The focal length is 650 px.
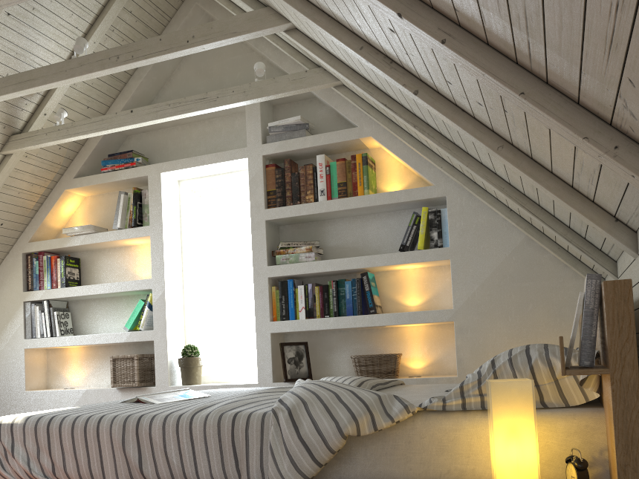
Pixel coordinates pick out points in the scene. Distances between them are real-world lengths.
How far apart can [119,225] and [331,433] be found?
2985 mm

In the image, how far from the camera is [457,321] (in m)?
3.35

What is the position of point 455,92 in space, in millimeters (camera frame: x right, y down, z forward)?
(331, -354, 1662)

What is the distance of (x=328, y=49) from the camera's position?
8.39ft

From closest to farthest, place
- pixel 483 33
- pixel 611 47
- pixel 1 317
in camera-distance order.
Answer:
1. pixel 611 47
2. pixel 483 33
3. pixel 1 317

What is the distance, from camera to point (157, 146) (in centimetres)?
440

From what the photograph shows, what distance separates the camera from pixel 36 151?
13.4 feet

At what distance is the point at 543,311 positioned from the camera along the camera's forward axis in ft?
10.6

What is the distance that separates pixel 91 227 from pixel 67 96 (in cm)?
80

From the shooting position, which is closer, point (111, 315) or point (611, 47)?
point (611, 47)

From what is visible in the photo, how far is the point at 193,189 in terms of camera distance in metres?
4.32

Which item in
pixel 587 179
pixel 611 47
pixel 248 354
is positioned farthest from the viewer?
pixel 248 354

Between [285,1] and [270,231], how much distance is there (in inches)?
77.8

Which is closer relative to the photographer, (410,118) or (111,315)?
(410,118)

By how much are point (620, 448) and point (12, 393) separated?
4132 millimetres

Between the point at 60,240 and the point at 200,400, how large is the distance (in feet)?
8.68

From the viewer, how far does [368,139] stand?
12.2 ft

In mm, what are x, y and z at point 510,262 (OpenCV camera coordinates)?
(953, 119, 3310)

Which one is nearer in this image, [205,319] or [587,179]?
[587,179]

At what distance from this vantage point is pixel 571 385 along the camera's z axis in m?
1.52

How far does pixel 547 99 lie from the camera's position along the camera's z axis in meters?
1.11

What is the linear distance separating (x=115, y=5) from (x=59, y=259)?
1.63m

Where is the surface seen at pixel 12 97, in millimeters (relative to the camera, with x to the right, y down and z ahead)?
(-1446, -662, 3141)
